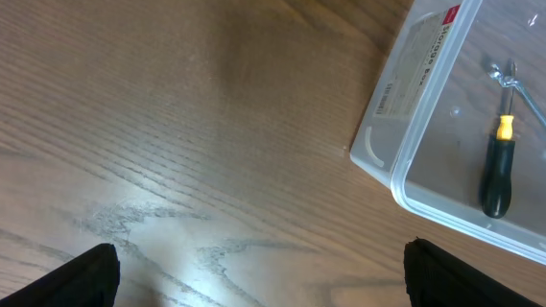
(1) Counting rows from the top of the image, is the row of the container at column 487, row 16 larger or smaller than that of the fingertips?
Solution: Smaller.
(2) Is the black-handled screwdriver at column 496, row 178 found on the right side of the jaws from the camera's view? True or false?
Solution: True.
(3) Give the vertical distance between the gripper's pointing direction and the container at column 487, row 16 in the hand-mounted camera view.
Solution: 5.4 cm up.
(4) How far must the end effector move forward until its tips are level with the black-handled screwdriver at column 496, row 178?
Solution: 18.5 cm.
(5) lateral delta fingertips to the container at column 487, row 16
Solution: 20.0 cm to the right.
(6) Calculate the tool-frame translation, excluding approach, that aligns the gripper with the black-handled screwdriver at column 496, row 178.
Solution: 21.8 cm to the right, then 8.9 cm down.
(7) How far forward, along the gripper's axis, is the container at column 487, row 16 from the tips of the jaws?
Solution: 23.9 cm.
